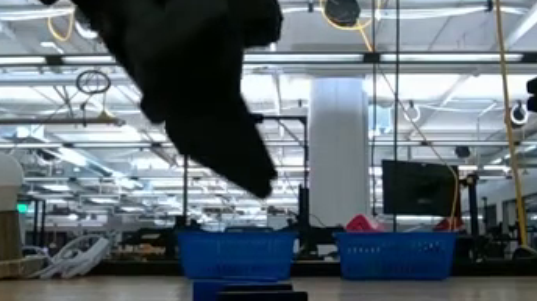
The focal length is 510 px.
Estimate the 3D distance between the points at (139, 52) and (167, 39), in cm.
1.5
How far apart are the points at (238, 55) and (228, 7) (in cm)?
3.6
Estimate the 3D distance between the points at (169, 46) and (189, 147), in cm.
13.0
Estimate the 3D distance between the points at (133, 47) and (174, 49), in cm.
1.9
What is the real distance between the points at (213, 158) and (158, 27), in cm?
13.3
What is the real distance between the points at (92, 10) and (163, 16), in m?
0.10
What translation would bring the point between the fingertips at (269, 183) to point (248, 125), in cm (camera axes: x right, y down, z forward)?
-1.0, -3.3, -3.8
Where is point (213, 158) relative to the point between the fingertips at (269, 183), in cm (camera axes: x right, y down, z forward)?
-4.2, -1.9, 3.3
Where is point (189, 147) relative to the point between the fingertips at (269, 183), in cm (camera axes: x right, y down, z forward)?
-6.0, -2.7, 3.5
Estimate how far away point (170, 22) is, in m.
0.25
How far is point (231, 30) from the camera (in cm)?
27.8
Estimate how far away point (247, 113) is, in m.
0.30
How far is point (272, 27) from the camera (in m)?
0.35
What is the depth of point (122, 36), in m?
0.25
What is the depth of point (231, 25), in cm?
27.3
